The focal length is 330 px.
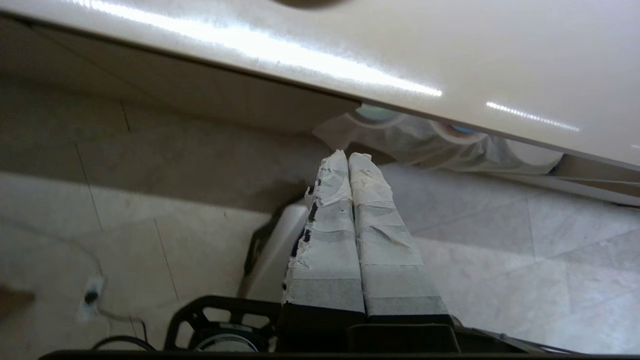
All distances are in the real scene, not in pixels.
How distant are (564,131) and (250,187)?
3.364ft

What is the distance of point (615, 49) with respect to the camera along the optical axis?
1.565 feet

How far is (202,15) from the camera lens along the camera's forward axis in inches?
13.96

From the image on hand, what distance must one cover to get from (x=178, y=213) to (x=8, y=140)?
60.2 cm

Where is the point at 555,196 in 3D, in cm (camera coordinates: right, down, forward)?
(112.5, 5.0, 154.3)

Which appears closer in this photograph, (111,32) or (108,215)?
(111,32)

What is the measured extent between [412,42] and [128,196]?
115.8 cm

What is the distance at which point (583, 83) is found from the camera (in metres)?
0.47

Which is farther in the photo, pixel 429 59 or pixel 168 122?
pixel 168 122

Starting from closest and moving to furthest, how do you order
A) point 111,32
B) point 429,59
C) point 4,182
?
1. point 111,32
2. point 429,59
3. point 4,182

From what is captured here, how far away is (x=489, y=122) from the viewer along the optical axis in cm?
44.4

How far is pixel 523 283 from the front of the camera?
5.282ft

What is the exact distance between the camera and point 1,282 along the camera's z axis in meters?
1.16

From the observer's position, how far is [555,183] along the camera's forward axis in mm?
1272

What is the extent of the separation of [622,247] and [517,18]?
6.118ft

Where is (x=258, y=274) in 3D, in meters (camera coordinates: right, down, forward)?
(-0.205, 0.289, 1.062)

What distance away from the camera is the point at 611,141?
1.621 feet

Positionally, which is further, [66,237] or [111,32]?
[66,237]

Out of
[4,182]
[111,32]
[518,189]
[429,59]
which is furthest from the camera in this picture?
[518,189]

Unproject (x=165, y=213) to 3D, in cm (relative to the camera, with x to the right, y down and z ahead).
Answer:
(-59.0, 10.4, 122.0)

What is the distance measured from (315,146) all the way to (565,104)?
0.92 m

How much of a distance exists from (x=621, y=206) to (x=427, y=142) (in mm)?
1425

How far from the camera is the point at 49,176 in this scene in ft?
3.72
